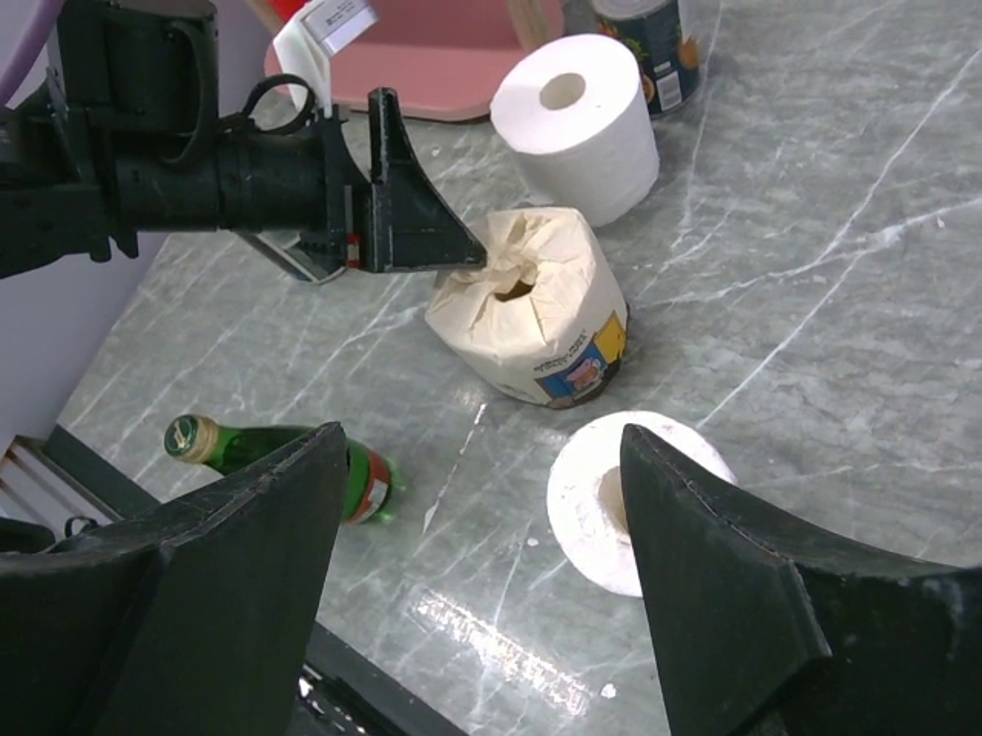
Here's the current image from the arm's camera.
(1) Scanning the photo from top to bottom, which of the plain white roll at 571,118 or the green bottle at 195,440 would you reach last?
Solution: the green bottle
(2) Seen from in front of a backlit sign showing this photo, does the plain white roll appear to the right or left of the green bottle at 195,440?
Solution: right
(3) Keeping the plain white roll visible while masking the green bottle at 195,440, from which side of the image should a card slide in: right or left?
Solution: left
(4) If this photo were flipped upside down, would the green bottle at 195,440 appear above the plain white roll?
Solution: yes
